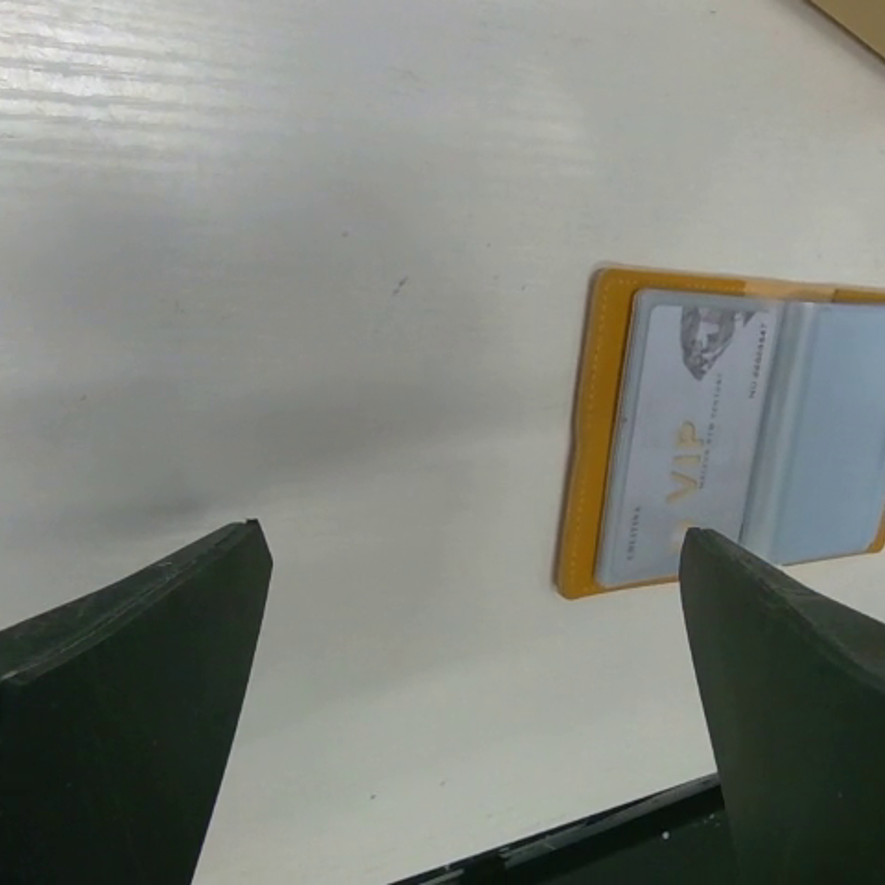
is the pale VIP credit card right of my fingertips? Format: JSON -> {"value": true}
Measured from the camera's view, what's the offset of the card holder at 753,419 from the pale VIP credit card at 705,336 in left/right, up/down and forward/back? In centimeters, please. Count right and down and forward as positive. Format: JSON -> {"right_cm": 2.1, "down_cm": 2.5, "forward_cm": 2.0}
